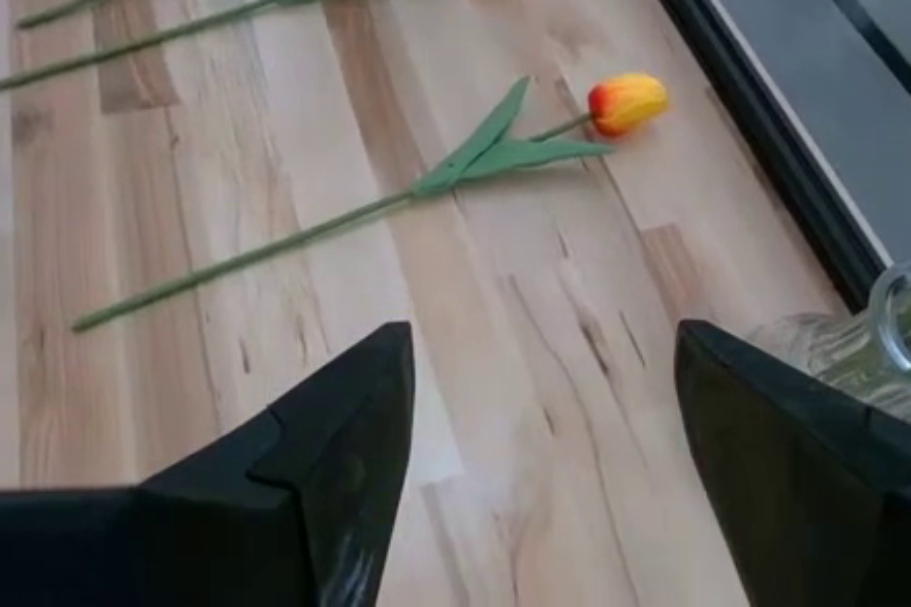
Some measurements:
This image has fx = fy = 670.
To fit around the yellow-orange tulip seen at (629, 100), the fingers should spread 3 cm.
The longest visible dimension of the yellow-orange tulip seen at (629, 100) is 4 cm.
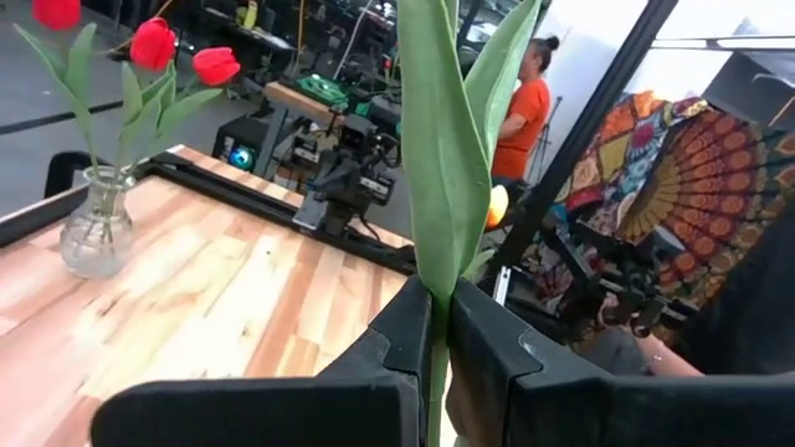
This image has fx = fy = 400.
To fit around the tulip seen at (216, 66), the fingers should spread 4 cm.
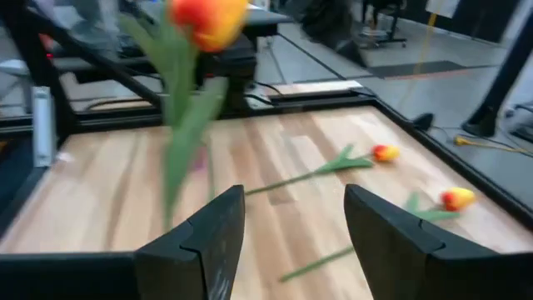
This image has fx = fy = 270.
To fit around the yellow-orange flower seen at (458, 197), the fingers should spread 3 cm.
